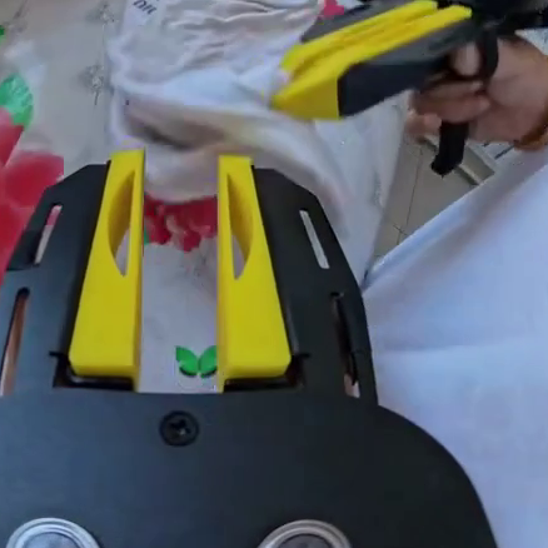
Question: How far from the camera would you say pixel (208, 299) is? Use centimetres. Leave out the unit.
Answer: 31.0

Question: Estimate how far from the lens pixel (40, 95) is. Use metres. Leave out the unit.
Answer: 0.280

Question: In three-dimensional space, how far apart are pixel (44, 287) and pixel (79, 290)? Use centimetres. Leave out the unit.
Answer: 0.8

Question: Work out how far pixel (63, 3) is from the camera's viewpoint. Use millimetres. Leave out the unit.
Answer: 311

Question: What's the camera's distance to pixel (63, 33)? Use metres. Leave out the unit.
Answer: 0.304

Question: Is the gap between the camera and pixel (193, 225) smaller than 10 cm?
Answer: No.

